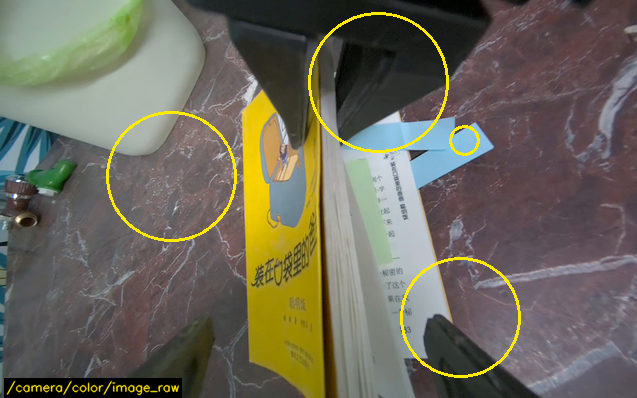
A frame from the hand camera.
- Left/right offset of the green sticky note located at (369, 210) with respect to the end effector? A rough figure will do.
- right by 4 cm
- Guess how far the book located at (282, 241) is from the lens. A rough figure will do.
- 16 cm
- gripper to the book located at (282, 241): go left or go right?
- left
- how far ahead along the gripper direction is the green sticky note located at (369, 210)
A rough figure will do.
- 8 cm
